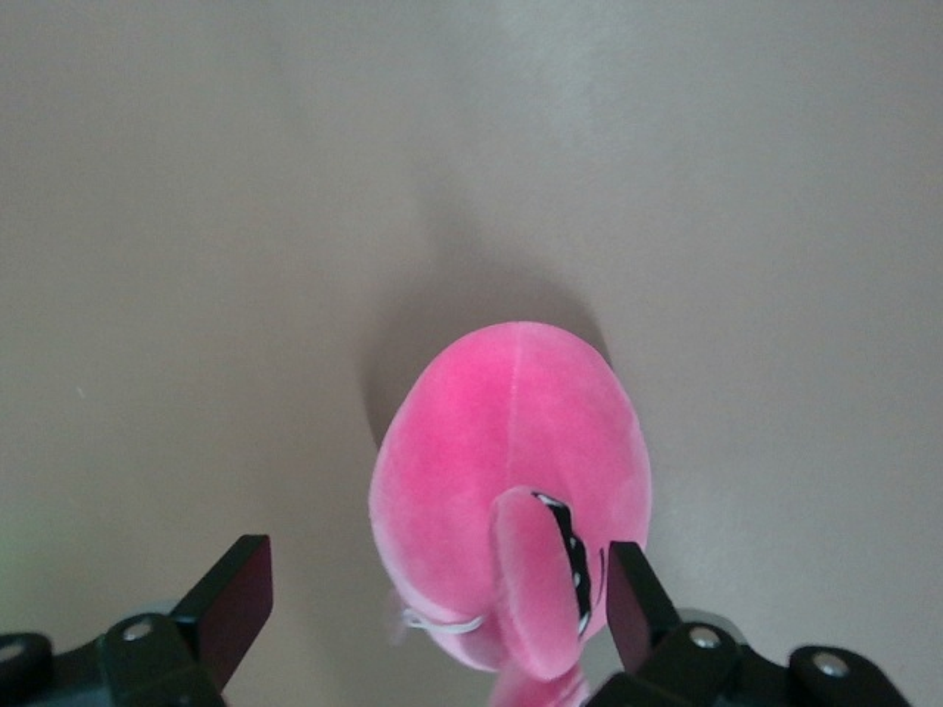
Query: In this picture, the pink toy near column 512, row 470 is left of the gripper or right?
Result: right
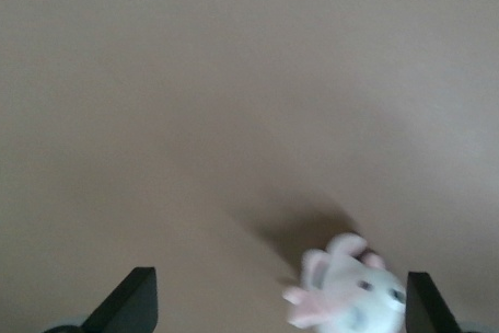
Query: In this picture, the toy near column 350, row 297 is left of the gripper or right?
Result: right
